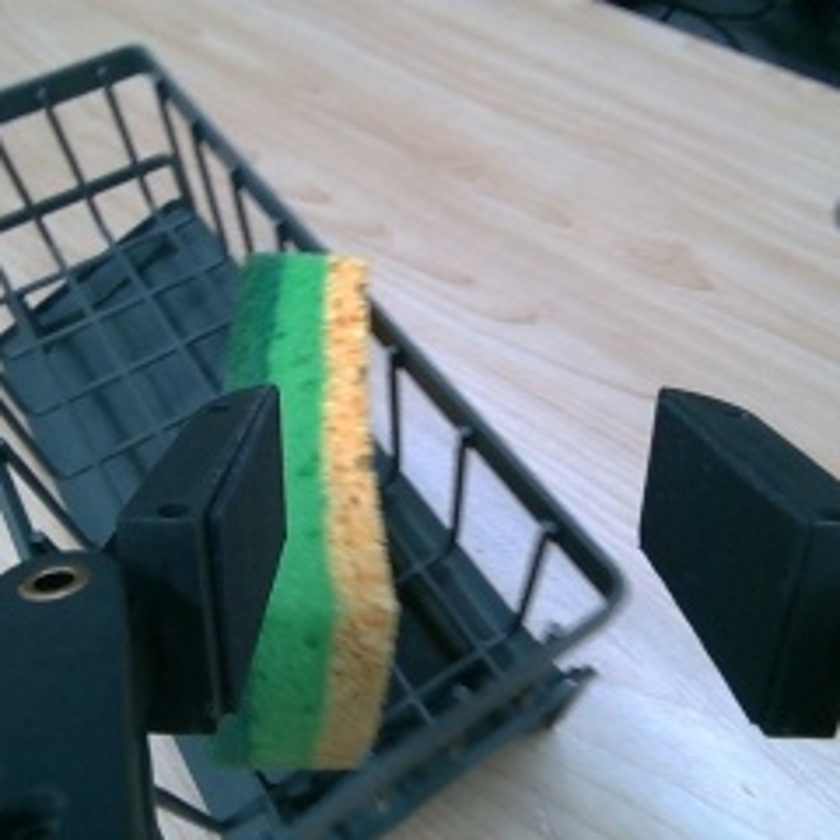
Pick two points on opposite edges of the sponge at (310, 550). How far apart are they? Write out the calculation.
True size ~ 9.9 cm
Edges: (306, 769), (316, 254)
Apparent size = sqrt((316 - 306)**2 + (769 - 254)**2) = 515 px
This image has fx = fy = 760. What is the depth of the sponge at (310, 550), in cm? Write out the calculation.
Depth = focal length * true size / apparent size = 760 * 9.9 / 515 = 14.6 cm
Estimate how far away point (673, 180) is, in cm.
36.0
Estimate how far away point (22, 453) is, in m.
0.278
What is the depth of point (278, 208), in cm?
20.5
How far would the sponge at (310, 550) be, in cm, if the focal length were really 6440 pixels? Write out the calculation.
Depth = focal length * true size / apparent size = 6440 * 9.9 / 515 = 123.8 cm
